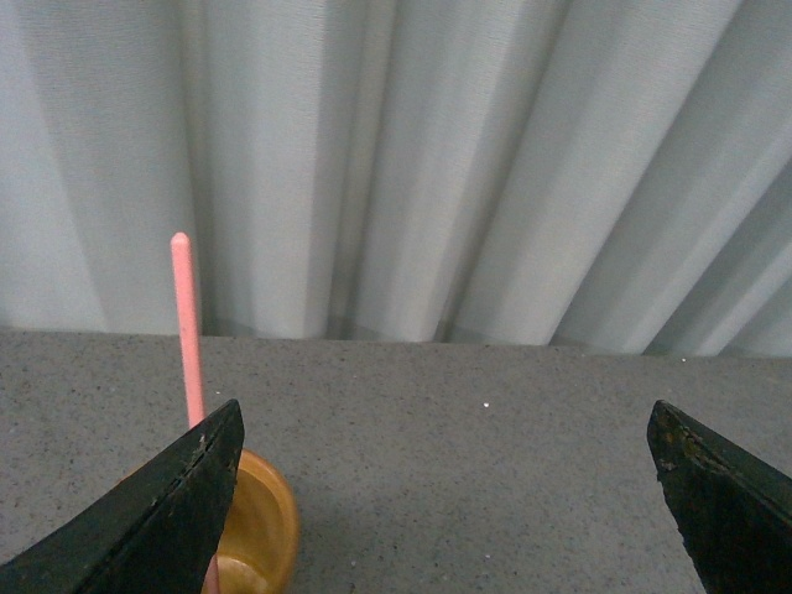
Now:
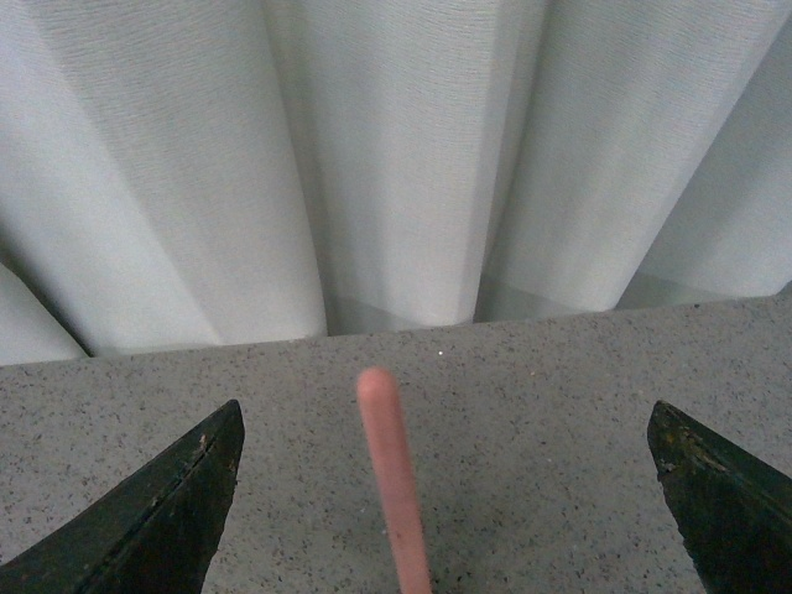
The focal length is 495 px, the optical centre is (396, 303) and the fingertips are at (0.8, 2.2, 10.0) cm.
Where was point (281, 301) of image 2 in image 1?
[164, 296]
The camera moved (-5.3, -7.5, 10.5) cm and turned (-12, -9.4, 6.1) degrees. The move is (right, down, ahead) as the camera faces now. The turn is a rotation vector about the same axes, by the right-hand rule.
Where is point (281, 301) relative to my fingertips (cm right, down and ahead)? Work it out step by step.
Match in image 1: (164, 296)
Lens distortion: small
Corrected for the turn = (164, 296) rotated by (12, 9.4, -6.1) degrees = (249, 214)
Parallax in y = 214 - 301 = -87 px
Pixels from centre = 214 - 303 = -89 px
Depth = (focal length * move down - pixels from centre * move ahead) / parallax = (495 * (-7.5) - (-89) * 10.5) / (-87) = (-3712.5 - (-934.5)) / (-87) = -2778 / (-87) = 31.9 cm
Right of the camera = (x - centre x) * depth / focal length = (281 - 396) * 31.9 / 495 = -7.4 cm
Down from the camera = (y - centre y) * depth / focal length = (301 - 303) * 31.9 / 495 = -0.1 cm
From the fingertips = (right, down, depth) - fingertips = (-7.4, -0.1, 31.9) - (0.8, 2.2, 10.0) = (-8.2, -2.3, 21.9) cm
Between the fingers? no
